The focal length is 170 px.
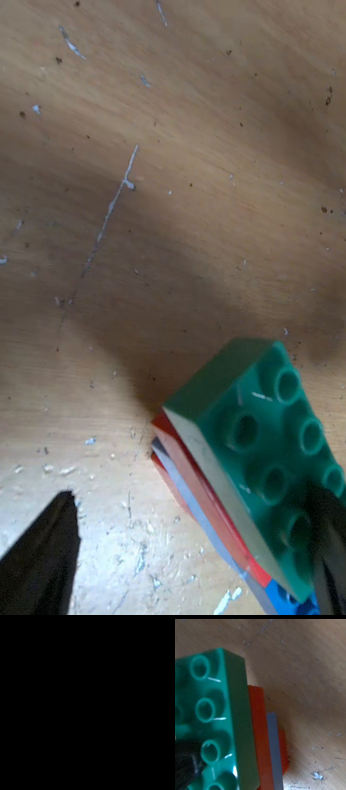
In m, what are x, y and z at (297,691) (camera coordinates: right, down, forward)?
(0.031, -0.010, 0.139)

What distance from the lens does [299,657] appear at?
13.8 centimetres

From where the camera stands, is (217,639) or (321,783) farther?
(217,639)

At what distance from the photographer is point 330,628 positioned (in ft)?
0.420

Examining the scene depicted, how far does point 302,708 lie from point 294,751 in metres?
0.034

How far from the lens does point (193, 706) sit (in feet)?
0.258

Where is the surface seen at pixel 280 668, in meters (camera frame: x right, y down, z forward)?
(0.017, -0.028, 0.144)

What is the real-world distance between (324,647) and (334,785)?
10.3 cm

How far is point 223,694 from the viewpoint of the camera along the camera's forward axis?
73 mm

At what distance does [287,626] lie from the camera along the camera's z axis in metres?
0.141

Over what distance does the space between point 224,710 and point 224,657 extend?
20 millimetres

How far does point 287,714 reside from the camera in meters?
0.142

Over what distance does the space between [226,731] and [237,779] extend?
1.9 cm

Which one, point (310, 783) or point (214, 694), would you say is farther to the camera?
point (310, 783)

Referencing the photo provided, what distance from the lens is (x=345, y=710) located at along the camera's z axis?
0.124 meters

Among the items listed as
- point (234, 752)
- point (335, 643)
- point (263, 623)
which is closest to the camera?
point (234, 752)

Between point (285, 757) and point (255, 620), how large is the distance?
11.2cm

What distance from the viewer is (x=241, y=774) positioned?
7.3cm

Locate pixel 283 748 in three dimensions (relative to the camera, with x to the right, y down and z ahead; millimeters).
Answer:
(19, 34, 135)

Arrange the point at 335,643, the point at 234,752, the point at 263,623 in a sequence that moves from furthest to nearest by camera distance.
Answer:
the point at 263,623
the point at 335,643
the point at 234,752

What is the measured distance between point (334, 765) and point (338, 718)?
0.035 meters

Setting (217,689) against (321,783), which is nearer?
(217,689)

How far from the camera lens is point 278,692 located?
5.70 inches
